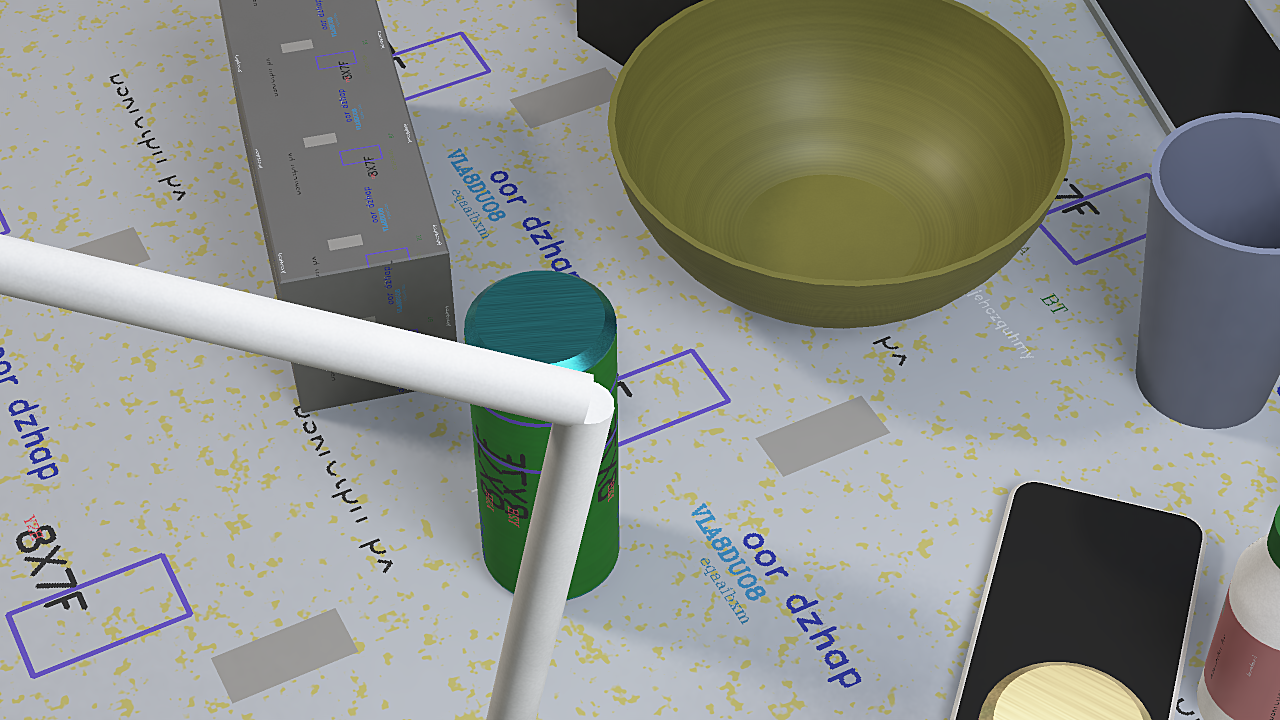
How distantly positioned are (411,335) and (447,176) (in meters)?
0.57

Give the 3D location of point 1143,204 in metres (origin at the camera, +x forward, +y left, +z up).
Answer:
(1.024, -0.225, 0.069)

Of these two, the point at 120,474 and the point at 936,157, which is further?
the point at 936,157

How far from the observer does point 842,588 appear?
2.891 ft

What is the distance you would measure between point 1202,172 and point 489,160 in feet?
1.05

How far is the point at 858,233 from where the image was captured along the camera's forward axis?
3.301 feet

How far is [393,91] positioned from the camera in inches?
37.73

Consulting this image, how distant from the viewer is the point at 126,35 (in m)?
1.10

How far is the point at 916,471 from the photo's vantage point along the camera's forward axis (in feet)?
3.02

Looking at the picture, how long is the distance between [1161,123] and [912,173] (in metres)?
0.12

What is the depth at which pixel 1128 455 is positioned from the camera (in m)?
0.93

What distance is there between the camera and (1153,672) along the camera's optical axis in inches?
33.27

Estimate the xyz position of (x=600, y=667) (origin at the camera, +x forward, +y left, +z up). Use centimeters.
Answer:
(85.7, 1.5, -11.5)

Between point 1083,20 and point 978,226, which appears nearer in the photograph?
point 978,226

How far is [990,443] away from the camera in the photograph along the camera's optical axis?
0.93 m

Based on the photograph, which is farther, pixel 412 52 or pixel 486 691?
pixel 412 52

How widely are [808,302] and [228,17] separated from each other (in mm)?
288
